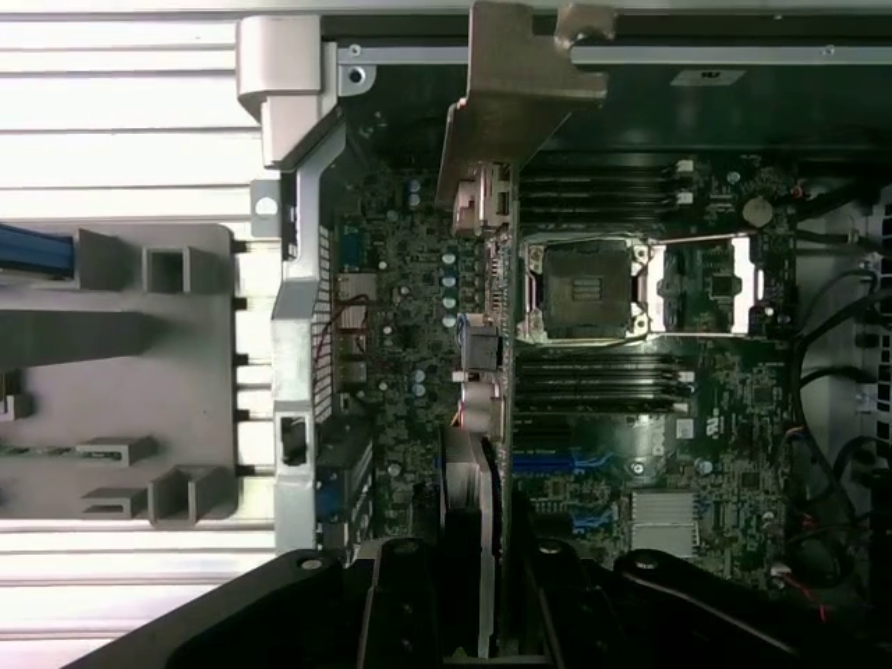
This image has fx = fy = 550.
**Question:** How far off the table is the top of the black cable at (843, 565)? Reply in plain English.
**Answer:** The top of the black cable at (843, 565) is 3.4 centimetres above the table.

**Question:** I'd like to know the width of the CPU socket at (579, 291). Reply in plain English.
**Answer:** To grasp the CPU socket at (579, 291), the gripper must open about 7.6 centimetres.

